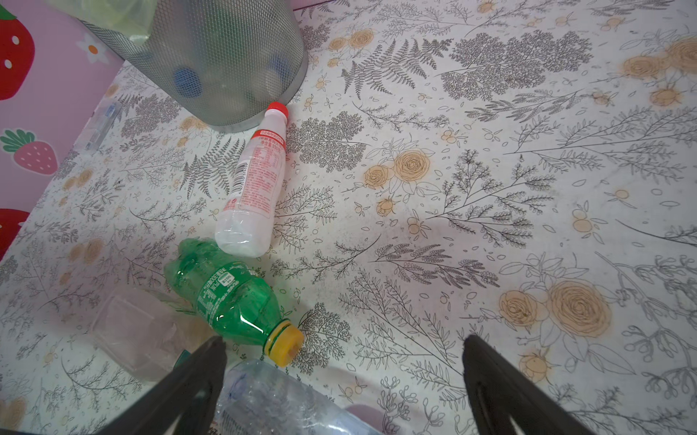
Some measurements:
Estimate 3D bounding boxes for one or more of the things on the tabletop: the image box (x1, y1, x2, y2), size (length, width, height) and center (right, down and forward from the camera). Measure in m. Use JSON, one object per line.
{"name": "white plastic bottle", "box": [215, 103, 288, 257], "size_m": [0.201, 0.042, 0.065], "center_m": [-0.096, -0.053, 0.292]}

